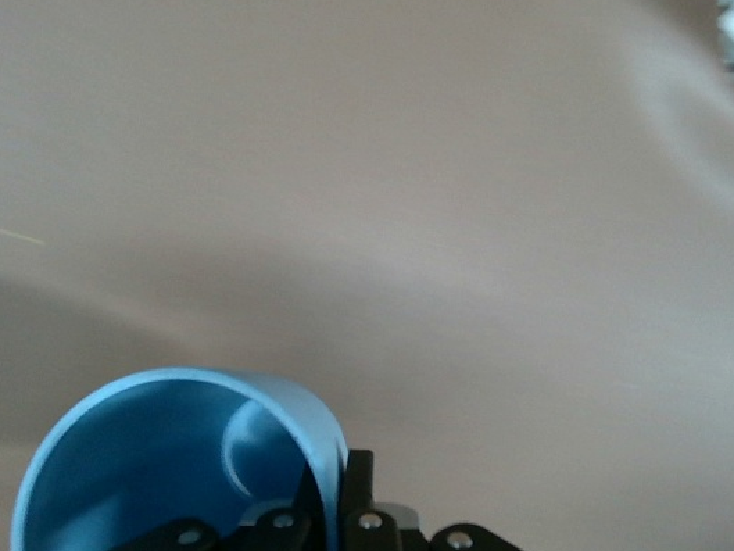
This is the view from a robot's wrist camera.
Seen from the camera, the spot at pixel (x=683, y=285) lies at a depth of 453 millimetres.
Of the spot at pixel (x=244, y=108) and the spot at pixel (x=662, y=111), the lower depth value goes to the spot at pixel (x=244, y=108).
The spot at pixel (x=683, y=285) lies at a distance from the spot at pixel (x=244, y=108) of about 387 millimetres.
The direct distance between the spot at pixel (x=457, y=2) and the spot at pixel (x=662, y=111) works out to 200 millimetres.
